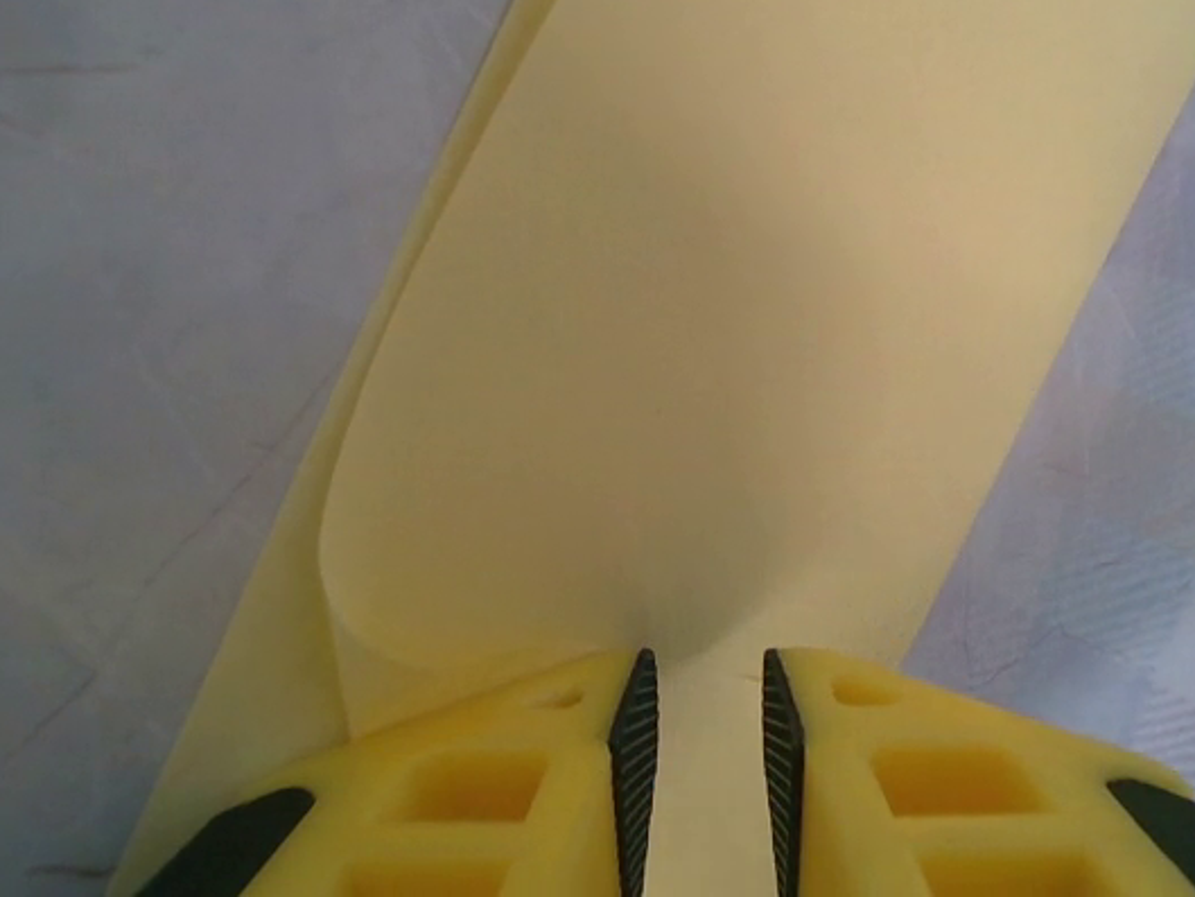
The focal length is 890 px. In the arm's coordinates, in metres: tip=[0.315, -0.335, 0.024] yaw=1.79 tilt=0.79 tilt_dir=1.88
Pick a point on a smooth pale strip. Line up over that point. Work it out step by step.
Smooth pale strip: pixel (269, 703)
Spot straight below the gripper: (672, 670)
Error right in the picture ≈ -0.037 m
Error up in the picture ≈ 0.021 m (measured parallel to the ground, though from here the point appears below the landing spot)
Picture right, in the arm's axes = (cos(yaw), sin(yaw)) = (cos(1.79), sin(1.79)) = (-0.217, 0.976)
Picture up, in the arm's axes = (-sin(yaw), cos(yaw)) = (-0.976, -0.217)
Move = error right × picture right + error up × picture up = -0.037 × (-0.217, 0.976) + 0.021 × (-0.976, -0.217) = (-0.012, -0.041) m
New position = tip + move = (0.315, -0.335) + (-0.012, -0.041) = (0.303, -0.376) m
Length of the move = √((-0.012)² + (-0.041)²) = 0.043 m
Lined up to begin with (within 0.02 m)? 0.043 ≥ 0.02, so no
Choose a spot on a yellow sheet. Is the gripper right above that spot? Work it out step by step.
Yellow sheet: pixel (687, 389)
Spot straight below the gripper: (672, 670)
Error right in the picture ≈ 0.003 m
Error up in the picture ≈ 0.033 m
Picture right, in the arm's axes = (cos(yaw), sin(yaw)) = (cos(1.79), sin(1.79)) = (-0.217, 0.976)
Picture up, in the arm's axes = (-sin(yaw), cos(yaw)) = (-0.976, -0.217)
Move = error right × picture right + error up × picture up = 0.003 × (-0.217, 0.976) + 0.033 × (-0.976, -0.217) = (-0.033, -0.004) m
New position = tip + move = (0.315, -0.335) + (-0.033, -0.004) = (0.282, -0.339) m
Length of the move = √((-0.033)² + (-0.004)²) = 0.033 m
Lined up (within 0.02 m)? 0.033 ≥ 0.02, so no
